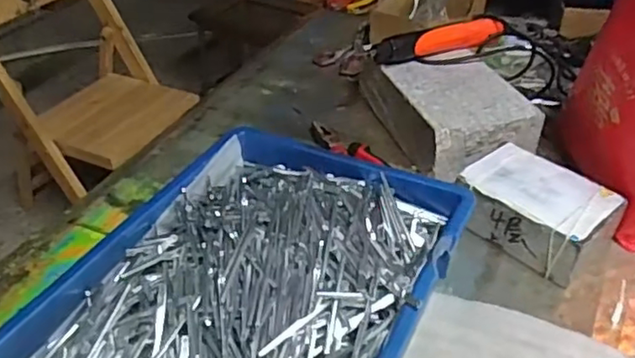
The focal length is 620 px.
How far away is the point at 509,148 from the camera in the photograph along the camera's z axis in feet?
2.236

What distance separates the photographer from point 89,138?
1225 mm

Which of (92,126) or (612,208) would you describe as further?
(92,126)

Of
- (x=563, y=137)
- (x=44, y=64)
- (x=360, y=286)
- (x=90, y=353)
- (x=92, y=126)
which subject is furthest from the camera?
(x=44, y=64)

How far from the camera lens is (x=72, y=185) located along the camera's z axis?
120.4 centimetres

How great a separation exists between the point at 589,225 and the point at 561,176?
2.96 inches

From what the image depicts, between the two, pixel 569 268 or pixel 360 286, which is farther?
pixel 569 268

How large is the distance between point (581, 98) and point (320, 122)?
326 mm

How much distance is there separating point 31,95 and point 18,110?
71.5 cm

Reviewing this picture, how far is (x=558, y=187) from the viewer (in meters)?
0.636

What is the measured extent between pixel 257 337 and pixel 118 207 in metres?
0.301

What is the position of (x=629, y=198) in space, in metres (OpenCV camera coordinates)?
(0.321, 0.020, 0.639)

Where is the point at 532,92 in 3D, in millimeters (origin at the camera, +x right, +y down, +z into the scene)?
(309, -124, 891)

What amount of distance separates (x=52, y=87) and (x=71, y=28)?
1.094 ft

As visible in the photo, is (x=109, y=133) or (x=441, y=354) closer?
(x=441, y=354)

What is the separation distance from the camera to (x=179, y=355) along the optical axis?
0.478 meters

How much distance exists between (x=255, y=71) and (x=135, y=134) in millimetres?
427

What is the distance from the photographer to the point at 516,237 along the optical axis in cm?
63.2

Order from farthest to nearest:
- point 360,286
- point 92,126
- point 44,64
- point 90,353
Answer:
point 44,64
point 92,126
point 360,286
point 90,353

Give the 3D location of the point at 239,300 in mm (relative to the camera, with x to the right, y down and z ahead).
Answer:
(-64, 100, 510)

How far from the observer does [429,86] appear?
772 mm

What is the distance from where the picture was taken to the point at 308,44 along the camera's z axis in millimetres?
1020

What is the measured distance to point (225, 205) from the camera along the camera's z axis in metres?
0.596
